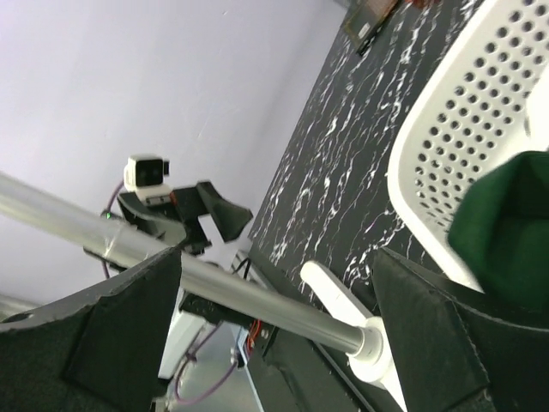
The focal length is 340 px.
The sideways correction needed to align the end effector with the basket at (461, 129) is 150 millimetres right.
